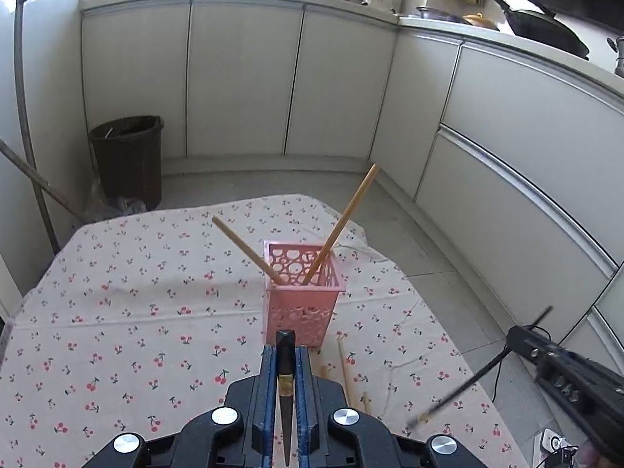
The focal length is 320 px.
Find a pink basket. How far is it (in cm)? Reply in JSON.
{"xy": [297, 308], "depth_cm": 32.0}
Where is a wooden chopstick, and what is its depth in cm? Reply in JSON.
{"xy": [373, 170], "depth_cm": 33.7}
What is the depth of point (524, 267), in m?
0.661
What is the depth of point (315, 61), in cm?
99.9
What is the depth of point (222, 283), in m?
0.428
